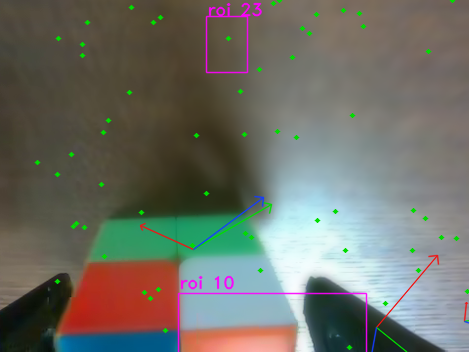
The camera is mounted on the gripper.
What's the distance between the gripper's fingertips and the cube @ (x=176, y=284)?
roughly 0.9 inches
